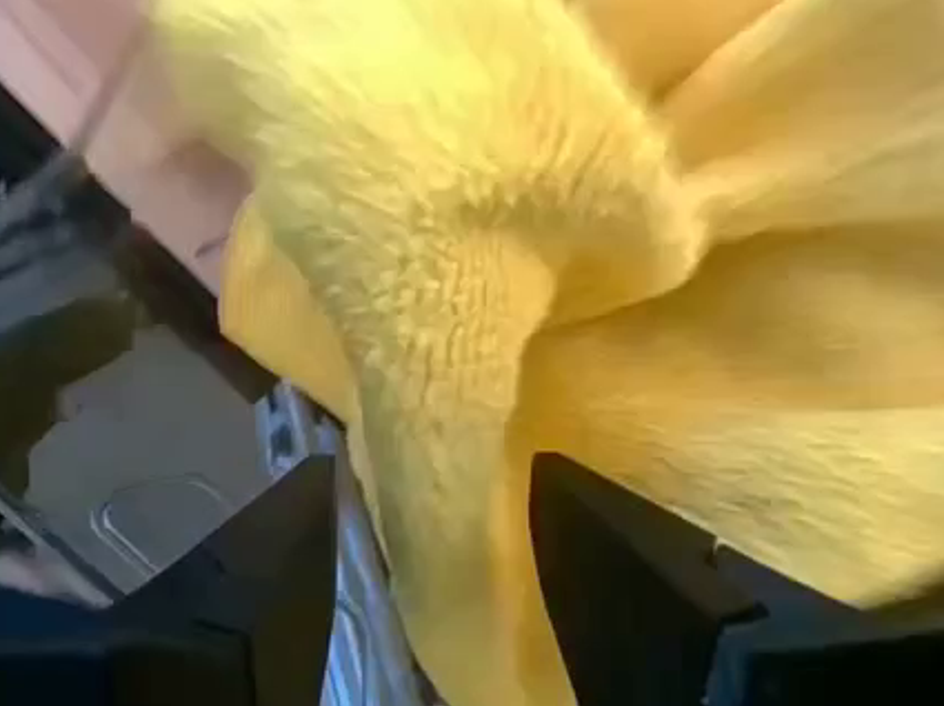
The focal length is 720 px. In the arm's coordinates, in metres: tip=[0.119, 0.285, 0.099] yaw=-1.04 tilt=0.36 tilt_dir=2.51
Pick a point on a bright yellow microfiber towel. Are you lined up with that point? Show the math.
Bright yellow microfiber towel: at (656, 236)
Where the gripper would land: (447, 481)
Error right in the image ≈ 0.025 m
Error up in the image ≈ 0.029 m
Image right, in the arm's axes = (cos(yaw), sin(yaw)) = (cos(-1.04), sin(-1.04)) = (0.506, -0.862)
Image up, in the arm's axes = (-sin(yaw), cos(yaw)) = (0.862, 0.506)
Move = error right × image right + error up × image up = 0.025 × (0.506, -0.862) + 0.029 × (0.862, 0.506) = (0.038, -0.007) m
New position = tip + move = (0.119, 0.285) + (0.038, -0.007) = (0.157, 0.278) m
Distance to move = √(0.038² + (-0.007)²) = 0.039 m
Lined up (within 0.02 m)? 0.039 ≥ 0.02, so no
